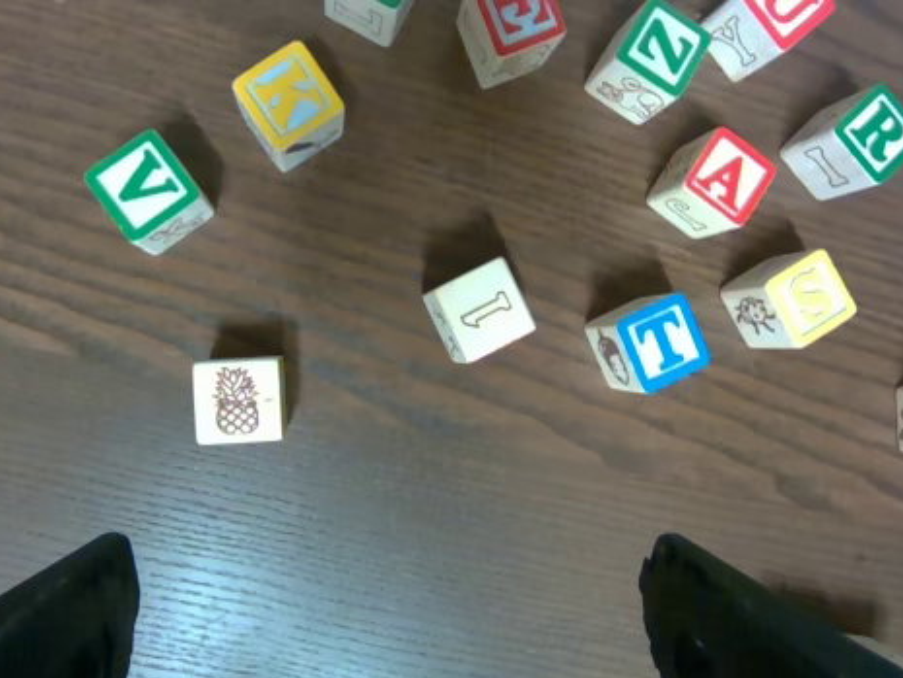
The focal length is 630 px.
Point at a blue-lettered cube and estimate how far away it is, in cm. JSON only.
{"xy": [645, 339], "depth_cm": 23.8}
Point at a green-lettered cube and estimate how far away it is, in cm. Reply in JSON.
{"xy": [140, 183], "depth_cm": 21.9}
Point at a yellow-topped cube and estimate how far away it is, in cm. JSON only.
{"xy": [288, 98], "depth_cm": 22.4}
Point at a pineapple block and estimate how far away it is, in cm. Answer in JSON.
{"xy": [239, 385], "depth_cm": 22.2}
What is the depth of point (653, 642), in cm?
9.1
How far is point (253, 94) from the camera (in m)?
0.222
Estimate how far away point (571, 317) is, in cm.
26.6
